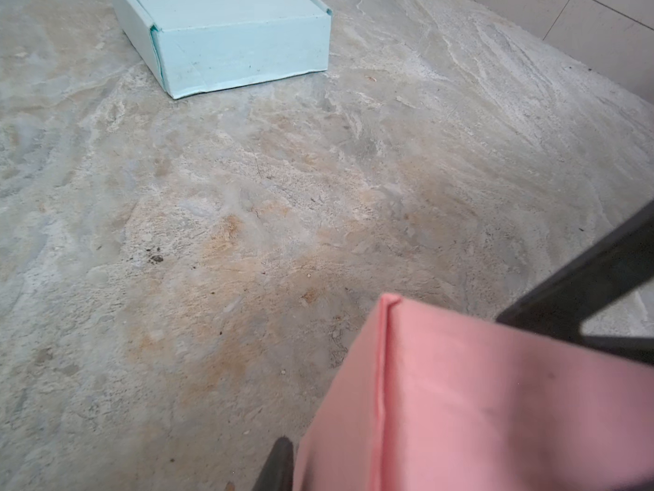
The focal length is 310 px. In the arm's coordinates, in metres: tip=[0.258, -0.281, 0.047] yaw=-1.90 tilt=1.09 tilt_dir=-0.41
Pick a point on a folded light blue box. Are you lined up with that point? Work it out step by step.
Folded light blue box: at (230, 27)
Where the gripper would land if lowered vertically: (294, 469)
Offset right in the picture: about -0.060 m
Offset up in the picture: about 0.259 m
Picture right, in the arm's axes = (cos(yaw), sin(yaw)) = (cos(-1.90), sin(-1.90)) = (-0.323, -0.946)
Picture up, in the arm's axes = (-sin(yaw), cos(yaw)) = (0.946, -0.323)
Move = offset right * picture right + offset up * picture up = -0.060 * (-0.323, -0.946) + 0.259 * (0.946, -0.323) = (0.264, -0.027) m
New position = tip + move = (0.258, -0.281) + (0.264, -0.027) = (0.522, -0.308) m
Distance to move = sqrt(0.264^2 + (-0.027)^2) = 0.265 m
Lined up (within 0.02 m)? 0.265 >= 0.02, so no
